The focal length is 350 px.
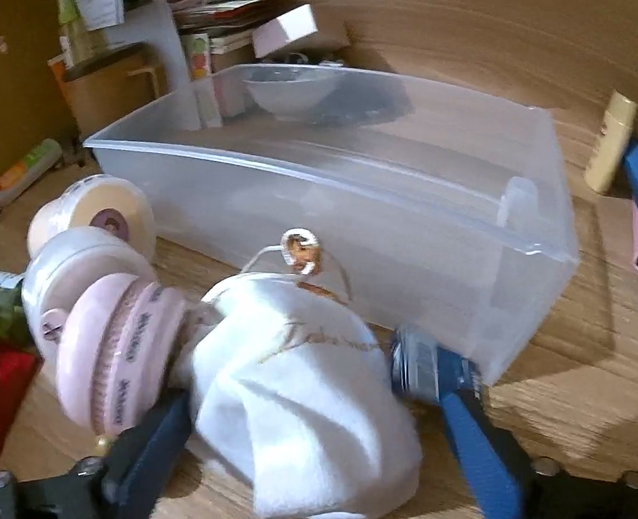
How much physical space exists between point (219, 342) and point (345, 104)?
0.729ft

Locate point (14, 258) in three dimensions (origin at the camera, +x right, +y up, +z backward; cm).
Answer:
(-26.0, 1.1, -21.7)

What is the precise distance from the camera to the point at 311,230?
0.137 meters

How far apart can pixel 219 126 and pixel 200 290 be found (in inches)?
6.62

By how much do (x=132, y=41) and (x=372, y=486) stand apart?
0.433 metres

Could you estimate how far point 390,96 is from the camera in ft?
0.765

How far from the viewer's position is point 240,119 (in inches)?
11.84

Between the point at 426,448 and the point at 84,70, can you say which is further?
the point at 84,70

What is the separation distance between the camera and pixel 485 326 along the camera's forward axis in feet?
0.392

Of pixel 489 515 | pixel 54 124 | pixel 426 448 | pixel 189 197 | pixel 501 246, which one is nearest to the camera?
pixel 489 515

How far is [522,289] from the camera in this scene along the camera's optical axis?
0.098m

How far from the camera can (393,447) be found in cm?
8.9

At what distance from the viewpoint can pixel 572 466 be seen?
10.0 centimetres

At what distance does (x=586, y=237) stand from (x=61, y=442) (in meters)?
0.353

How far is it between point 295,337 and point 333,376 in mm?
15

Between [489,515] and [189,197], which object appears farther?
[189,197]

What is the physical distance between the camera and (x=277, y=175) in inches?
4.89

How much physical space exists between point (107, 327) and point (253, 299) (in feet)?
0.155

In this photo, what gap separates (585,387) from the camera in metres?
0.127

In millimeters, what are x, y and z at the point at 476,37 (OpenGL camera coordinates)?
(151, 221, -267)

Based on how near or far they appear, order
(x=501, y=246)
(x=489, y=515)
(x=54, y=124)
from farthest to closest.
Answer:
(x=54, y=124), (x=501, y=246), (x=489, y=515)

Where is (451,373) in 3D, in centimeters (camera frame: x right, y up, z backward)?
(4.9, -4.1, -11.7)
